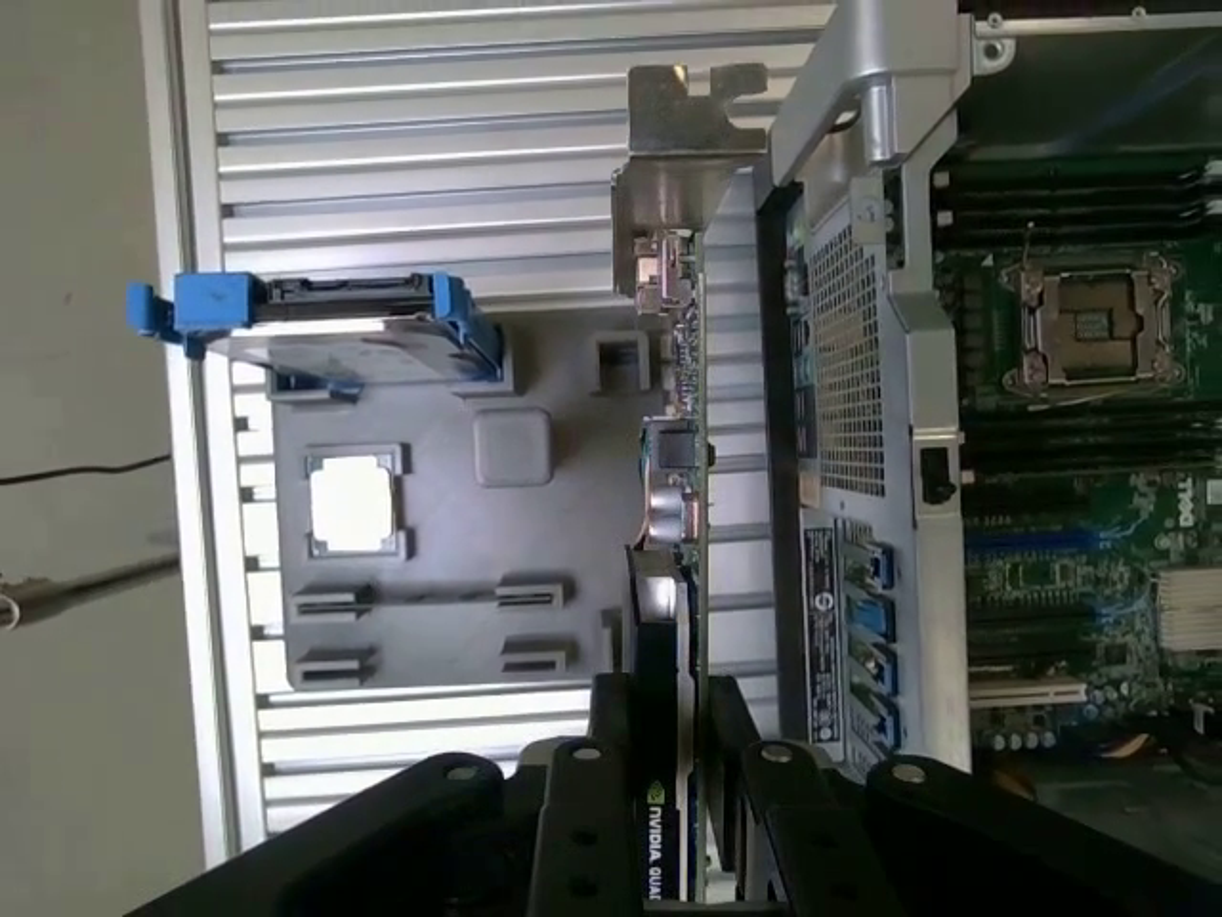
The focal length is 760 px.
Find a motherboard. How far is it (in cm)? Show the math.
Pixel: (1079, 266)
Opposite edges: (1076, 160), (1100, 742)
Apparent span = sqrt((1100 - 1076)**2 + (742 - 160)**2) = 582 px
Physical span ~ 31.4 cm
Distance from the camera = focal length * physical span / apparent span = 760 * 31.4 / 582 = 41.0 cm
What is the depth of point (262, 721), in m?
0.429
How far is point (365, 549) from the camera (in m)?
0.406
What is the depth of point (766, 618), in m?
0.430
